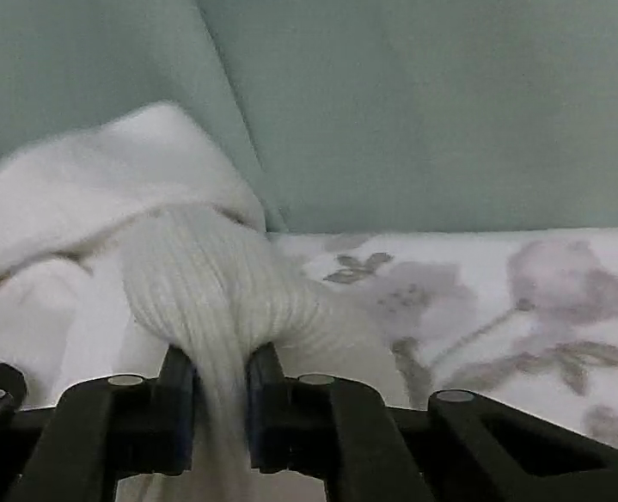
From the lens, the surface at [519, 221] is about 31.2 cm away.
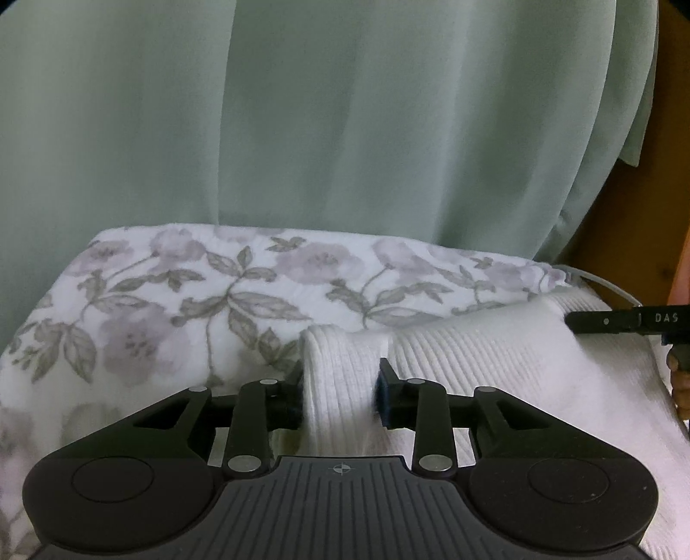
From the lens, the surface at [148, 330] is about 18.1 cm away.
